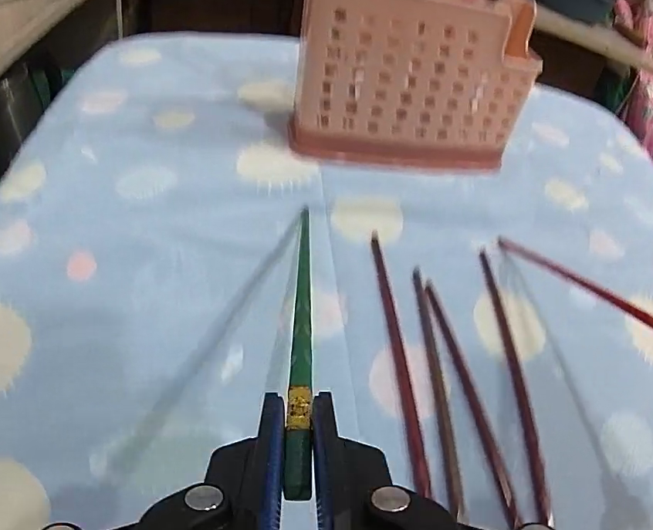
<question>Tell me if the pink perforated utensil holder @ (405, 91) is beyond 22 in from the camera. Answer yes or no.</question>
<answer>no</answer>
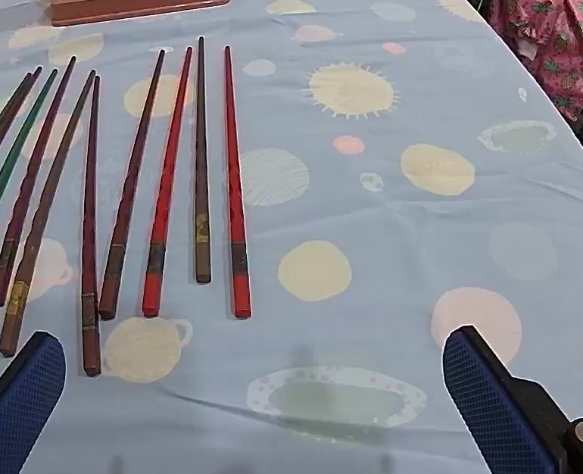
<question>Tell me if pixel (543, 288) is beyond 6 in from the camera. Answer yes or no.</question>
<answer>yes</answer>
